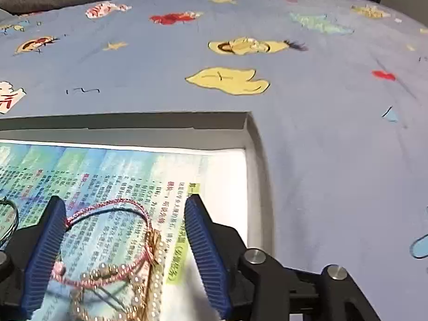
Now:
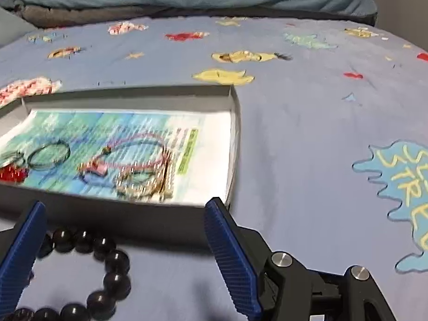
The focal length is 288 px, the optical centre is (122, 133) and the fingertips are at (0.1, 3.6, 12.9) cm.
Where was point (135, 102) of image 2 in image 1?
[108, 135]
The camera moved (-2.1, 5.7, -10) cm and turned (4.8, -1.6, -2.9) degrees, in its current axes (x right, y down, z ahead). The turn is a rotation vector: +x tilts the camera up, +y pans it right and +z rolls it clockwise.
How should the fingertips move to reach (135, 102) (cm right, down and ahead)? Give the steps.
Same point in image 1: (108, 135)
Lens distortion: small
Without the rotation = (108, 135) rotated by (-4.8, 1.6, 2.9) degrees = (115, 159)
Shift in y = 159 - 102 = 57 px
Pixels from centre = 159 - 133 = 26 px
Depth = (focal length * move down - pixels from centre * move ahead) / shift = (288 * 5.7 - 26 * (-10)) / 57 = (1641.6 - (-260)) / 57 = 1901.6 / 57 = 33.4 cm
Right of the camera = (x - centre x) * depth / focal length = (135 - 122) * 33.4 / 288 = 1.5 cm
Down from the camera = (y - centre y) * depth / focal length = (102 - 133) * 33.4 / 288 = -3.6 cm
Offset = (right, down, depth) - fingertips = (1.5, -3.6, 33.4) - (0.1, 3.6, 12.9) = (1.4, -7.2, 20.5) cm
Between the fingers? no
